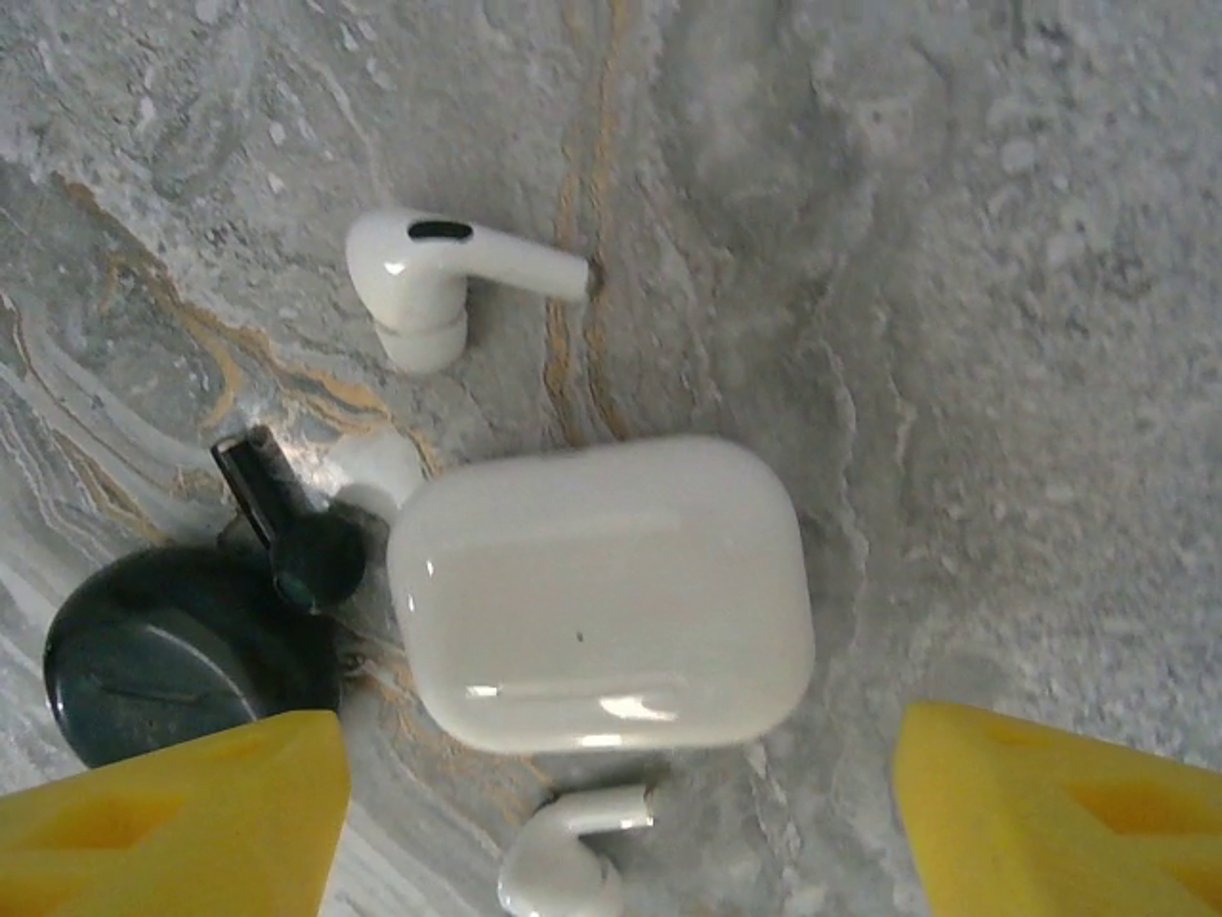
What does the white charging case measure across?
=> I'd say 5.8cm.
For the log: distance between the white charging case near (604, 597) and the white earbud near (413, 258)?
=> 5.1cm or so.
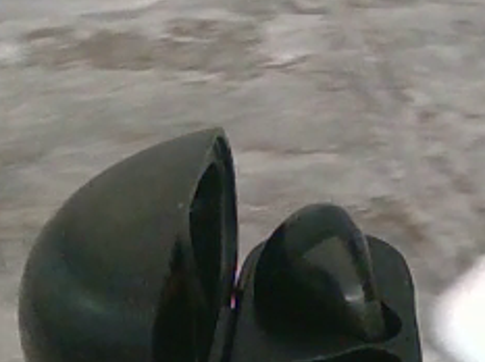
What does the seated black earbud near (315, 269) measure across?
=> I'd say 1.3cm.
